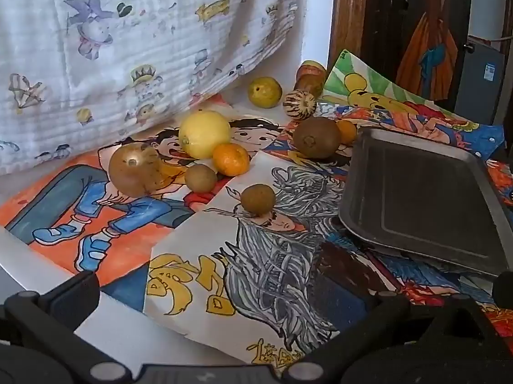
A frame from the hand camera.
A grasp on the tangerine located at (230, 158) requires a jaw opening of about 4 cm.
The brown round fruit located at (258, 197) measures 3 cm across.
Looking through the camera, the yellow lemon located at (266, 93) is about 53 cm away.
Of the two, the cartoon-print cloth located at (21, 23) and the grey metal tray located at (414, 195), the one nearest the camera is the cartoon-print cloth.
